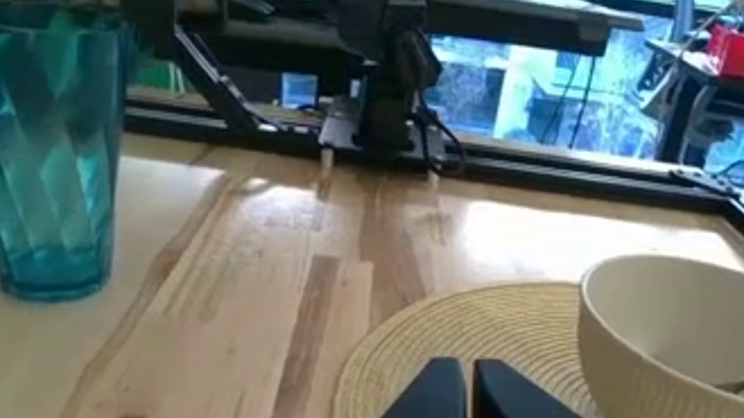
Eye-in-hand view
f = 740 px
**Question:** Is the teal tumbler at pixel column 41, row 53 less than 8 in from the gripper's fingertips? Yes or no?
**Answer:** No.

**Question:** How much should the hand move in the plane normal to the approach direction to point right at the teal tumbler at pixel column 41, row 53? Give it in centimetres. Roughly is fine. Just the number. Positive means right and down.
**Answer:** -19, -3

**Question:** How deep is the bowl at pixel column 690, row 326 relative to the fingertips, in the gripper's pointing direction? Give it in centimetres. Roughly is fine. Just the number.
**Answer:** 29

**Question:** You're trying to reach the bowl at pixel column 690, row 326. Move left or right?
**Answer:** right

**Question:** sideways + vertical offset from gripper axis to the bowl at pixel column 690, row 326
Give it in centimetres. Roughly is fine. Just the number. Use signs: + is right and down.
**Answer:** 16, 13

